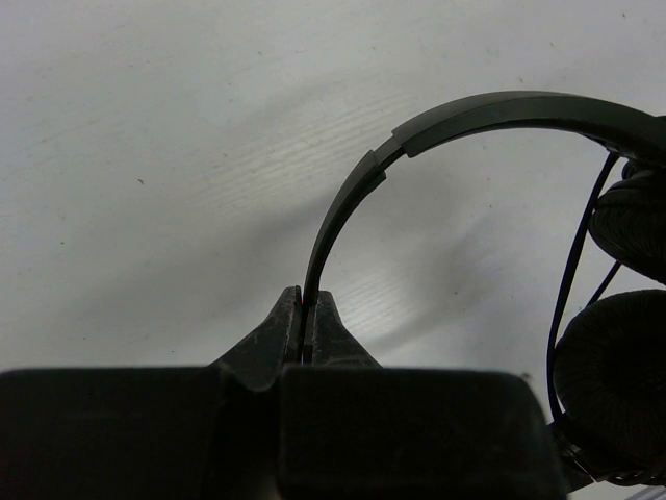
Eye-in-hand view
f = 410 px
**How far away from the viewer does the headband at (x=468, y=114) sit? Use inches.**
4.1

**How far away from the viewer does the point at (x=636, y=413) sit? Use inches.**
6.0

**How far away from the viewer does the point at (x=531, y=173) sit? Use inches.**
10.4

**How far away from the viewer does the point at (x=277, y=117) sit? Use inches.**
9.4

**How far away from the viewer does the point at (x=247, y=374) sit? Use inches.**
2.9

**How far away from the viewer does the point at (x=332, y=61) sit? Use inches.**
9.5

